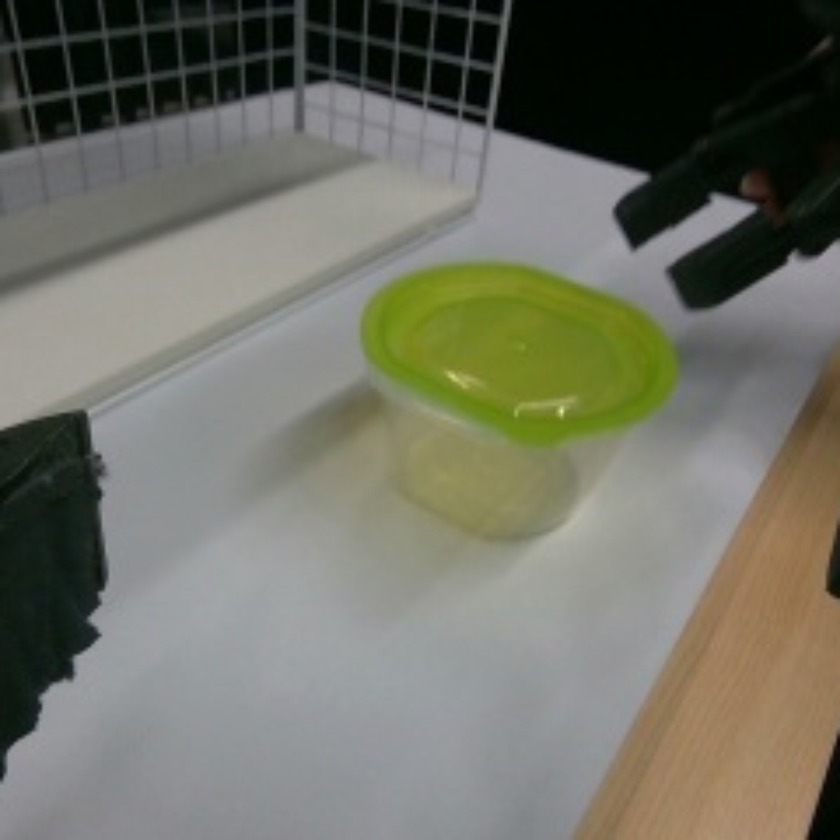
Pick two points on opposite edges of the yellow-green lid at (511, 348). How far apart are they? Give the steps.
True size ≈ 10.0 cm
Edge pixels: (373, 298), (659, 402)
Apparent size = √((659 − 373)² + (402 − 298)²) = 304 px
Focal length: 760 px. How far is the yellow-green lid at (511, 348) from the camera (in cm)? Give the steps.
Distance from the camera = focal length × true size / apparent size = 760 × 10.0 / 304 = 25.0 cm
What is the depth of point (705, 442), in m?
0.32
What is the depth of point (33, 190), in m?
0.45
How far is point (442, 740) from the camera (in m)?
0.20
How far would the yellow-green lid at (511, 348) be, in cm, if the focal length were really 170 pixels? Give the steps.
Distance from the camera = focal length × true size / apparent size = 170 × 10.0 / 304 = 5.6 cm
